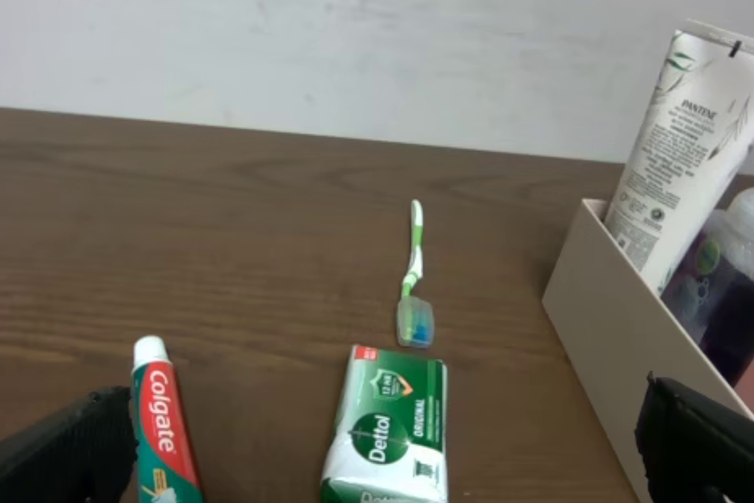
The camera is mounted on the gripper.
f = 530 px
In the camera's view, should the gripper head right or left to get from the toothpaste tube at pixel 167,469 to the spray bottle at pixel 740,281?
Right.

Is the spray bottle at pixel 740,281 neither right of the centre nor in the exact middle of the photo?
No.

